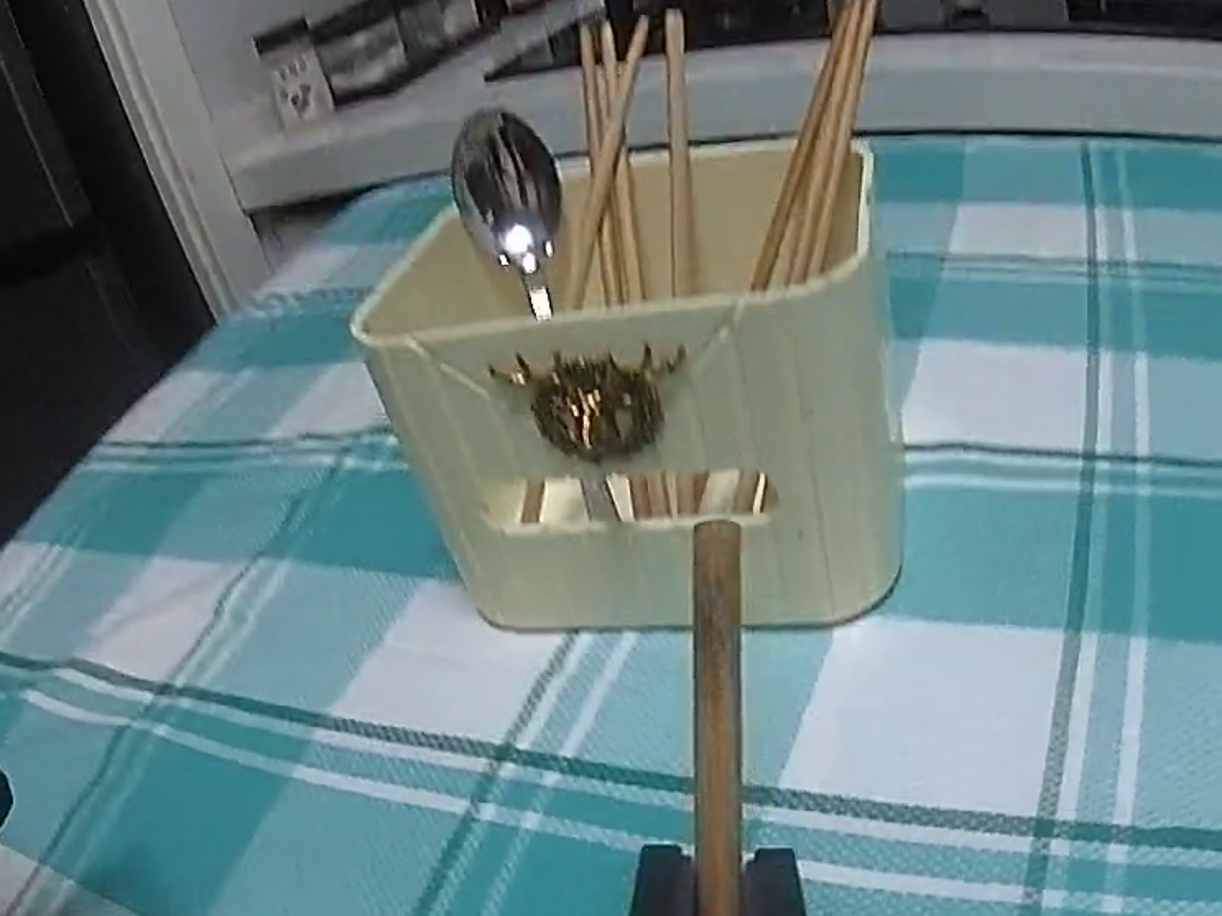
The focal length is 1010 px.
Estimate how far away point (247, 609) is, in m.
0.415
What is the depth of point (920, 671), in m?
0.323
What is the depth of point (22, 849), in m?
0.336
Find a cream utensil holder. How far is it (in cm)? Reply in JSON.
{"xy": [768, 385], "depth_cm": 27.9}
